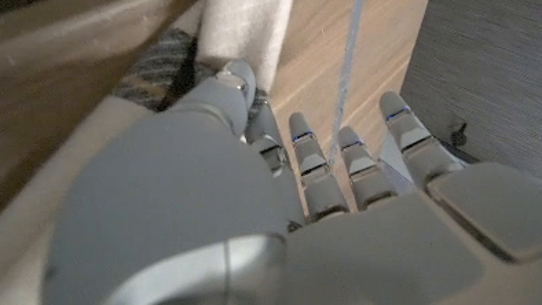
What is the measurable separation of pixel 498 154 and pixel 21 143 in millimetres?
1903

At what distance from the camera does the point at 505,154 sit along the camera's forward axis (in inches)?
58.80

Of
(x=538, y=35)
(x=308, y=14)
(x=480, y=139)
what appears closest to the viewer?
(x=308, y=14)

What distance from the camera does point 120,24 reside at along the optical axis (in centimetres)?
11.4

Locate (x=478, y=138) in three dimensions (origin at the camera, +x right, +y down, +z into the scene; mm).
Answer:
(1094, -70, 1525)

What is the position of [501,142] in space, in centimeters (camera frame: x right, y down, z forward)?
(118.3, -4.9, 147.1)

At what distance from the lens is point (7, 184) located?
11.4 centimetres

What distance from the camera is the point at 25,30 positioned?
3.86 inches

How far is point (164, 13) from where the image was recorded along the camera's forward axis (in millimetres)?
124

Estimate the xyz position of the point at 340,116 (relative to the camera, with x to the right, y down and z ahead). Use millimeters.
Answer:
(86, -41, 369)

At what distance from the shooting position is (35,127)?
111mm

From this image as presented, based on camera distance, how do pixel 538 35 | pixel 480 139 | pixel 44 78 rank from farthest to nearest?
1. pixel 480 139
2. pixel 538 35
3. pixel 44 78

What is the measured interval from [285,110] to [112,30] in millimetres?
161

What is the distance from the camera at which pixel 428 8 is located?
4.261ft

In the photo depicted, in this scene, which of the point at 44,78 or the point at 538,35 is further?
the point at 538,35

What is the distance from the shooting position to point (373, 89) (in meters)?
0.41

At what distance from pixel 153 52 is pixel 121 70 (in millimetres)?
13

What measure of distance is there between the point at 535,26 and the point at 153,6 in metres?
1.55

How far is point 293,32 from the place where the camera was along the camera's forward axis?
0.703 feet

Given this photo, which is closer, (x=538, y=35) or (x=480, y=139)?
(x=538, y=35)

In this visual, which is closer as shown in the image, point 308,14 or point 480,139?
point 308,14

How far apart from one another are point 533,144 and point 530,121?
12.8cm
